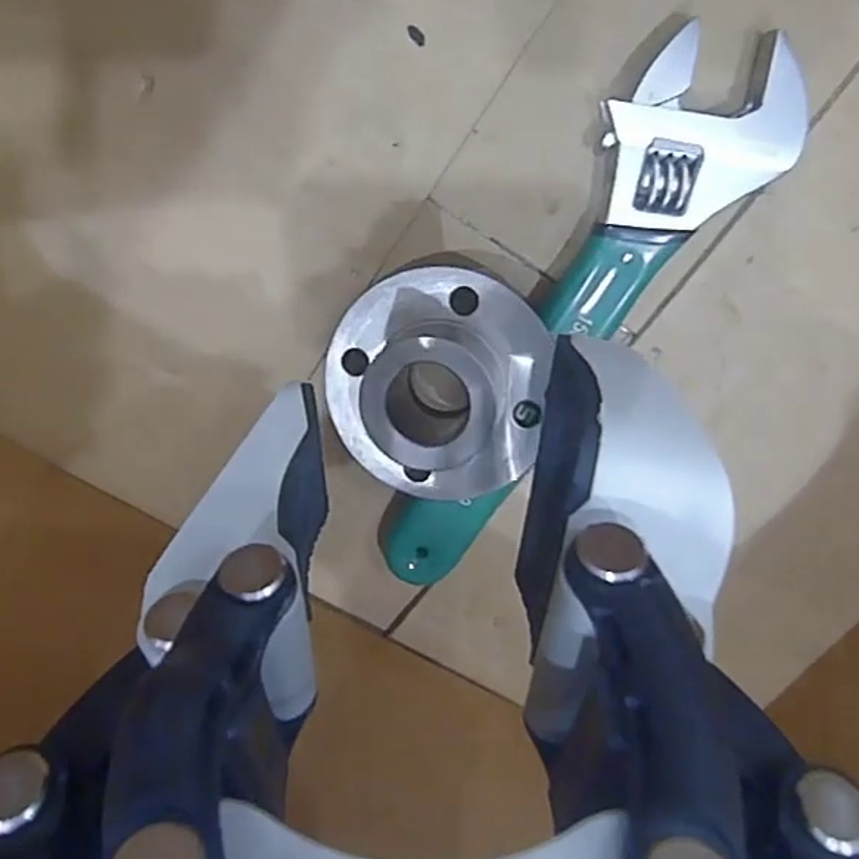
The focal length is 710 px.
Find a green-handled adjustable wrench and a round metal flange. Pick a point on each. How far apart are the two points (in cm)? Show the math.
Green-handled adjustable wrench: pixel (663, 181), depth ≈ 15.5 cm
Round metal flange: pixel (438, 383), depth ≈ 16.7 cm
Difference in the image plane ≈ 6.7 cm
Depth difference = 16.7 − 15.5 = 1.2 cm
Straight-line distance = √(difference in the image plane² + depth difference²) = √(6.7² + 1.2²) = 6.8 cm
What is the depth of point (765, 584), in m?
0.20
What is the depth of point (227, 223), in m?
0.17
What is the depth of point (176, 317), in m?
0.17
